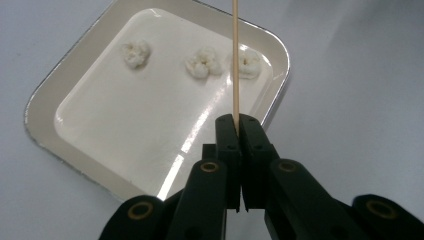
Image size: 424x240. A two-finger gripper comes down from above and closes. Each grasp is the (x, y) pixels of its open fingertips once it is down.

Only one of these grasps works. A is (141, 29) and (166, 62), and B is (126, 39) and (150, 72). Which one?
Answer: B

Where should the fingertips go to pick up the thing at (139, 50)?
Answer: [[113, 68], [162, 42]]

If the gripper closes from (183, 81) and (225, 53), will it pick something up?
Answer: Yes

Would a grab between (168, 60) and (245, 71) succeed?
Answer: No

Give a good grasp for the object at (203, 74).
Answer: [[187, 35], [224, 99]]

